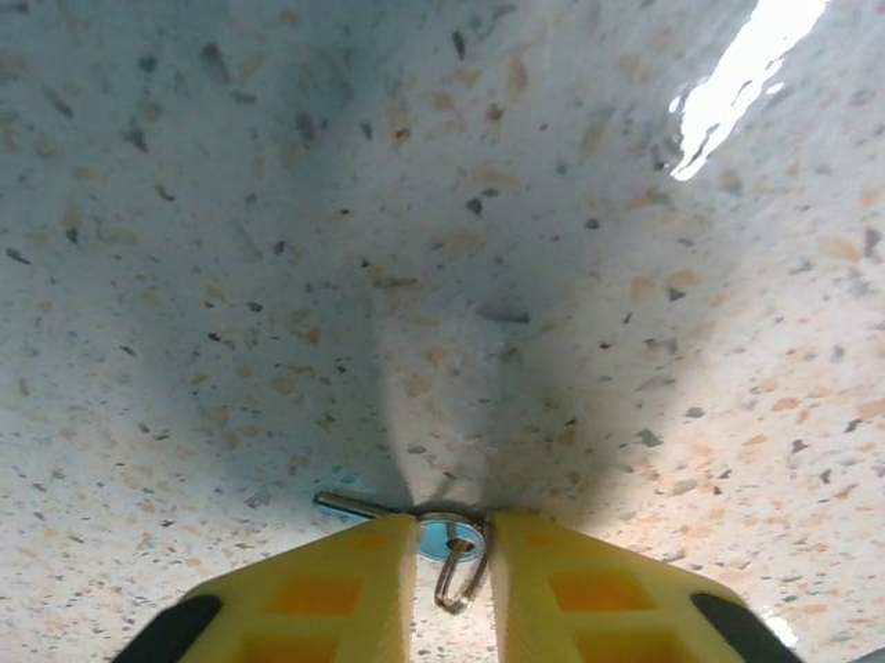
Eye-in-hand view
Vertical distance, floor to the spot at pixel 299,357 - 0.0 cm
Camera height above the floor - 5.5 cm
